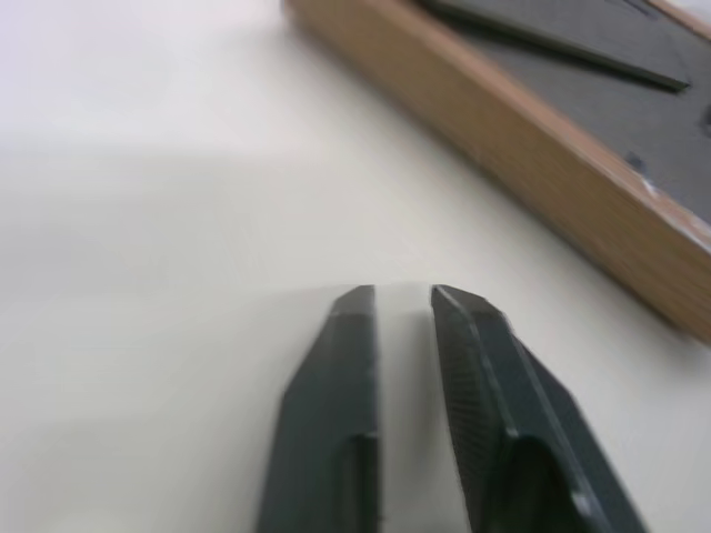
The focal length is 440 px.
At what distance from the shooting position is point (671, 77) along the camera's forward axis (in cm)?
16.7

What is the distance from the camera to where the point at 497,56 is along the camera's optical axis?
0.424 feet

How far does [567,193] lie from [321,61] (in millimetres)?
95

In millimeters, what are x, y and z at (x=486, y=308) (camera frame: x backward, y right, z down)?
(-79, 24, 7)

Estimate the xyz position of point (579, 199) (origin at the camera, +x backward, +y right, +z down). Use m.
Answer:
(-0.111, 0.057, -0.018)

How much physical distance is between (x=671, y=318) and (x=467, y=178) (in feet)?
0.226

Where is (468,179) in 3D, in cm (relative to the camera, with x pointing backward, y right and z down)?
(-13.8, 3.6, -2.8)

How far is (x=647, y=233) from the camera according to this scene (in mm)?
105

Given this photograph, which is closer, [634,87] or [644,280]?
[644,280]

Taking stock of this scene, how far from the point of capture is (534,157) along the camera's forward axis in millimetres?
113

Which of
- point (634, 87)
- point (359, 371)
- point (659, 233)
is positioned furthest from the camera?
point (634, 87)

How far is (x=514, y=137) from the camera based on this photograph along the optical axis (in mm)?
114

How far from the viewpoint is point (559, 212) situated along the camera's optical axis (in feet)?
0.383

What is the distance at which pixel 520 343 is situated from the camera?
0.236ft

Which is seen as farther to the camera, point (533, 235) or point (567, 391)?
point (533, 235)

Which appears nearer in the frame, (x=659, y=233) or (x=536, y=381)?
(x=536, y=381)

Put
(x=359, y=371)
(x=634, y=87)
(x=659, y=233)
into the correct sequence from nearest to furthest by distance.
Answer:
1. (x=359, y=371)
2. (x=659, y=233)
3. (x=634, y=87)

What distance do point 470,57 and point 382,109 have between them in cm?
3.6

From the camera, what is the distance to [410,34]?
123mm

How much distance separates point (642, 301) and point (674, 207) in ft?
0.116

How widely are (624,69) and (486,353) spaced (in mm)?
147

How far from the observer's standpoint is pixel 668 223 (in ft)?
0.332

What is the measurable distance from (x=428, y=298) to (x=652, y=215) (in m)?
0.056
